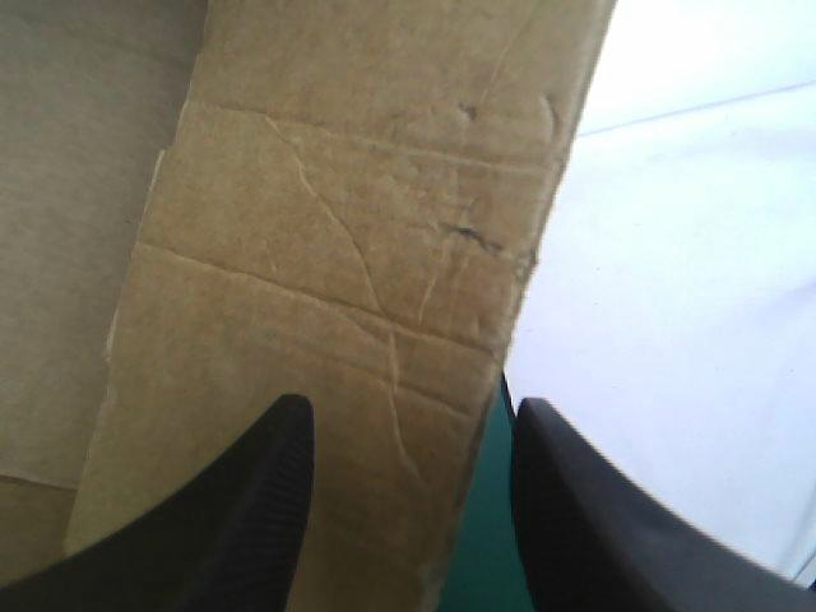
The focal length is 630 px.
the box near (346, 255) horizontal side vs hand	Left.
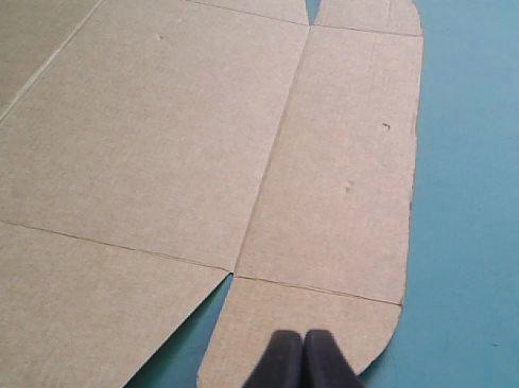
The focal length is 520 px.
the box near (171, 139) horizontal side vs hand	Left.
